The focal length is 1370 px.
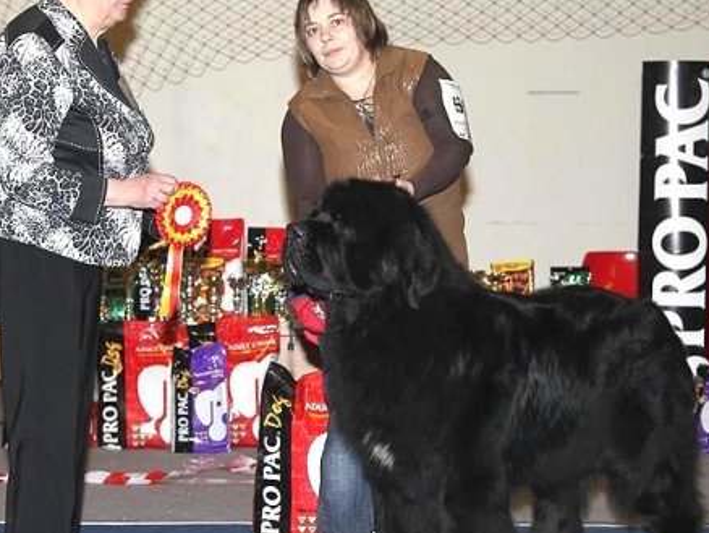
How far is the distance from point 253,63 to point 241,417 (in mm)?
2699

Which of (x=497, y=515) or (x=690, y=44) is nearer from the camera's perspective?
(x=497, y=515)

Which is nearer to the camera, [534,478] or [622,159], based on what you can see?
[534,478]

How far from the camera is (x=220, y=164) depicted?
27.0ft

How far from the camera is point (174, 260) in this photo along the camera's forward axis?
376 cm

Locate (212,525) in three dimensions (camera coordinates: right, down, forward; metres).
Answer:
(-0.48, 0.89, 4.68)

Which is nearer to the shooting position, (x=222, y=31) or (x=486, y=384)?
(x=486, y=384)

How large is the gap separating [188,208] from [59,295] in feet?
1.45

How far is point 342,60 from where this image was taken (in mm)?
3639

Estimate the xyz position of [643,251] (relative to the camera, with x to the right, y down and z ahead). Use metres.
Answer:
(1.26, -0.06, 5.96)

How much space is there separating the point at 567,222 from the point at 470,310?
505cm

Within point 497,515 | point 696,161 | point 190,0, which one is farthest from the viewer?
point 190,0

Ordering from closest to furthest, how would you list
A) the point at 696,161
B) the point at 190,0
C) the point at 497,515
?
the point at 497,515, the point at 696,161, the point at 190,0

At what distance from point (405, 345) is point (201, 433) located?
9.82 feet

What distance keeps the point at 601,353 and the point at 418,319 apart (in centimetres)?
62

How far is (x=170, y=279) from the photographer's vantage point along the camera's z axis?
383 cm

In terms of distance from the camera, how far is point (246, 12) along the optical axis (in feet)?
26.6

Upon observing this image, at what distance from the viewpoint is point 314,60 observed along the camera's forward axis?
3.75m

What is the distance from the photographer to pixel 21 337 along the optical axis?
338 cm

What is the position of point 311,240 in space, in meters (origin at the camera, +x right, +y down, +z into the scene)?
(-0.10, -0.06, 3.23)

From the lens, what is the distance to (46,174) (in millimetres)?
3301

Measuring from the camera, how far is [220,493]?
5289 millimetres

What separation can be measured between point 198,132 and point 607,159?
2483 mm
